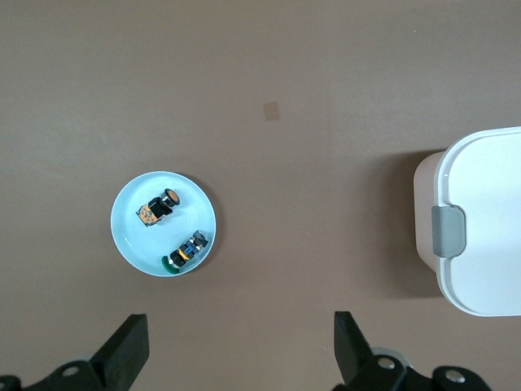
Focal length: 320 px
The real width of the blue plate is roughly 19 cm.
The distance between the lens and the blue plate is 57 cm.
